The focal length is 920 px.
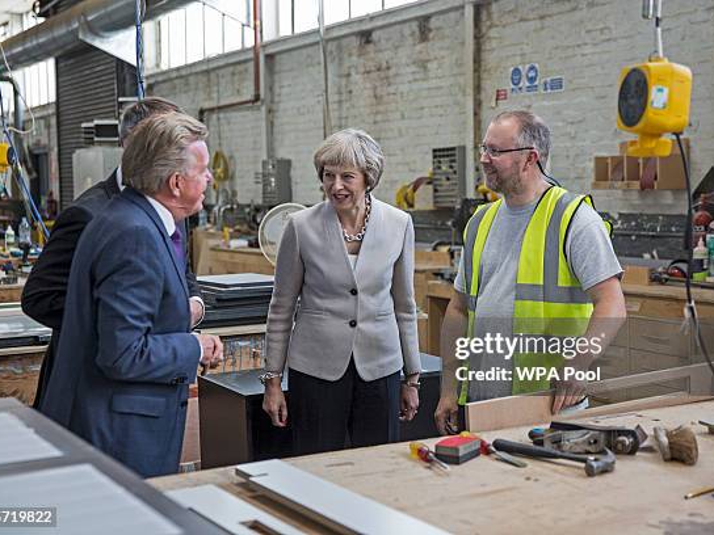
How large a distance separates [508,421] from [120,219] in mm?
888

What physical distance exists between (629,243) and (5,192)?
162 inches

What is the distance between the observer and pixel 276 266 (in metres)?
2.57

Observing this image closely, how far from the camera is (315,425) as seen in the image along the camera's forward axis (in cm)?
247

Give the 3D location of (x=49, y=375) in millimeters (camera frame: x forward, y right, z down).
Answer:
(2192, -727, 256)

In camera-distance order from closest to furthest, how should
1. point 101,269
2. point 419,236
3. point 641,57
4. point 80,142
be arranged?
point 101,269
point 641,57
point 419,236
point 80,142

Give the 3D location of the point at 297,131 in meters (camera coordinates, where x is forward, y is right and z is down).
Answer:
(8.71, -0.56, -1.28)

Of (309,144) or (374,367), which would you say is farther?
(309,144)

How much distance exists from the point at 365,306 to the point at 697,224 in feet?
8.72

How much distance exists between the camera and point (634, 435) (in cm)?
166

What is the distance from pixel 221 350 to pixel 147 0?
5683 millimetres

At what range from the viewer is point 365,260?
2514 millimetres

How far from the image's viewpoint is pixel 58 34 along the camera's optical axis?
370 inches

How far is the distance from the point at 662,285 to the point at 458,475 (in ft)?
10.3

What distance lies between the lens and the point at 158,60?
440 inches

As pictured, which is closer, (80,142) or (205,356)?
(205,356)

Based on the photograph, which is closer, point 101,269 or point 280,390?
point 101,269

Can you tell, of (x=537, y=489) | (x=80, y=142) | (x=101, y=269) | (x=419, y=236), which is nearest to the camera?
(x=537, y=489)

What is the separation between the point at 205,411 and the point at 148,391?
982 mm

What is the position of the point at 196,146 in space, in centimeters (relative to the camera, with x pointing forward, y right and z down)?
(194, -34, -25)

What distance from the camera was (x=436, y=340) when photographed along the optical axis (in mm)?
5479

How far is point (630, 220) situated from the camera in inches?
211

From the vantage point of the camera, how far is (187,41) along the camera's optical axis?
34.8ft
